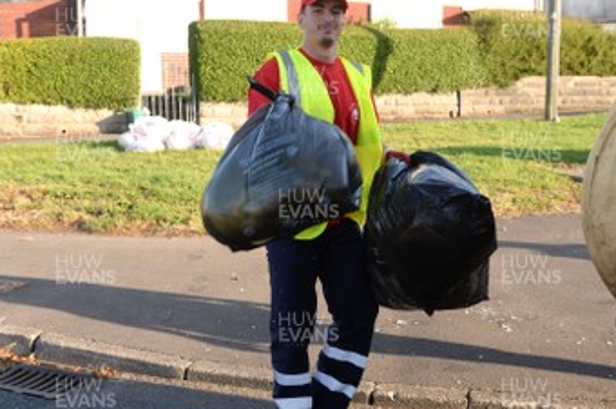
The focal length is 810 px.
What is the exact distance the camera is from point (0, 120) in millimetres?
15277

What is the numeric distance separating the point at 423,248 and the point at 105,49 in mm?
13563

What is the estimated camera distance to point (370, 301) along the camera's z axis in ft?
11.3

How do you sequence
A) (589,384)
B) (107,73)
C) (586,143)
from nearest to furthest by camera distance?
(589,384), (586,143), (107,73)

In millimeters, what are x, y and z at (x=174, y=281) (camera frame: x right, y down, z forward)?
(-969, 557, 5993)

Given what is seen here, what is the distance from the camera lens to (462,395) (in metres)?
3.97

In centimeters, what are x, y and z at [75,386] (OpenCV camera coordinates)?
(-122, 95, 434)

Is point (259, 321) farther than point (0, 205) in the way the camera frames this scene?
No

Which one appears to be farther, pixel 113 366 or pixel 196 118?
pixel 196 118

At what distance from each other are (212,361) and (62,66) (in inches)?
480

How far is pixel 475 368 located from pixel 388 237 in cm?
149

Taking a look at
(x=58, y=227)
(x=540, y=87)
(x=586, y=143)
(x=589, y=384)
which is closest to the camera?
(x=589, y=384)

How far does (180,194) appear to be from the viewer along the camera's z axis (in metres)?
8.57

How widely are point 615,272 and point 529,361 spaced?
1.23 metres

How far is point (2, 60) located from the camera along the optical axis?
1522 centimetres

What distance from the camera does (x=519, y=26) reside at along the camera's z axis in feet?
62.2

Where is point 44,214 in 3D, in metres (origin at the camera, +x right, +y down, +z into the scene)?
(-2.60, 0.09, 8.10)

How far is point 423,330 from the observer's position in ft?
16.1

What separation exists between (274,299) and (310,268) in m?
0.20

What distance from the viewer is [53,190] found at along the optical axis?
9.05 meters

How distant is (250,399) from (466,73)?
1567 cm

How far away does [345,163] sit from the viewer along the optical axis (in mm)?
3051
